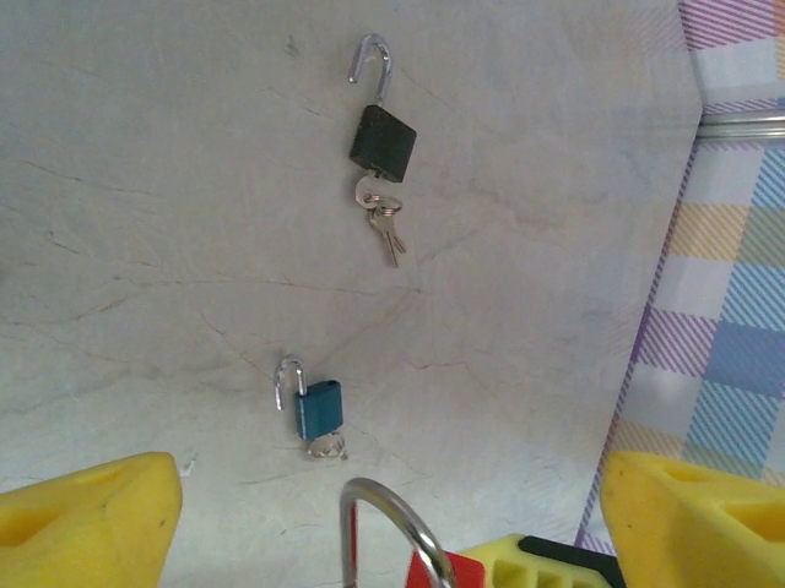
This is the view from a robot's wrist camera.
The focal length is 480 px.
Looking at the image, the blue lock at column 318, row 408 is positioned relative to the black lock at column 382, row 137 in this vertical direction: down.
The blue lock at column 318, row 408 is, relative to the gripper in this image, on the left.
